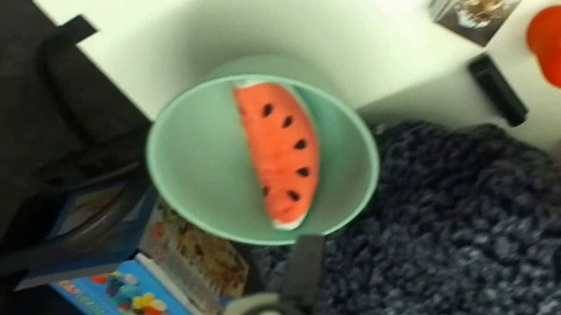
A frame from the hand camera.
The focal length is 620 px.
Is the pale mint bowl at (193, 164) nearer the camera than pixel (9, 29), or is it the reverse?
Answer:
The pale mint bowl at (193, 164)
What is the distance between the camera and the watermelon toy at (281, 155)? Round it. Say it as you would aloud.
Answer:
Forty-nine centimetres
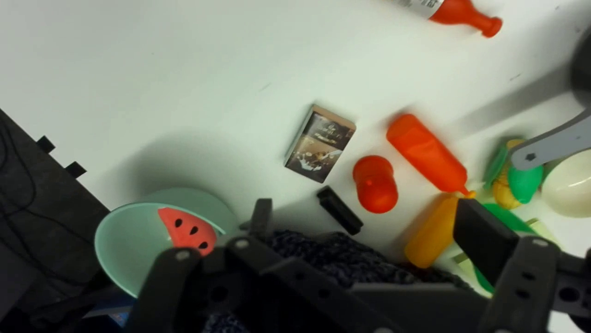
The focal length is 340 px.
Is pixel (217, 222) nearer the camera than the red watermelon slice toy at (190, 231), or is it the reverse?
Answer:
Pixel (217, 222)
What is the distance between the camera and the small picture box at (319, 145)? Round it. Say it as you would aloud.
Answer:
Thirty-five centimetres
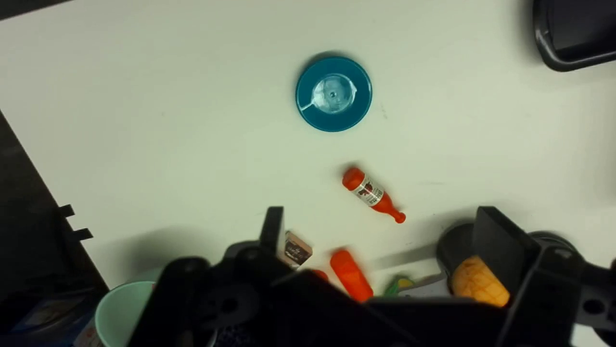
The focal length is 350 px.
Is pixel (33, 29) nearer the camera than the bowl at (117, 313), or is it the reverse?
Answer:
Pixel (33, 29)
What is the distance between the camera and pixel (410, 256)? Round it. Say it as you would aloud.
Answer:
Fifty-seven centimetres
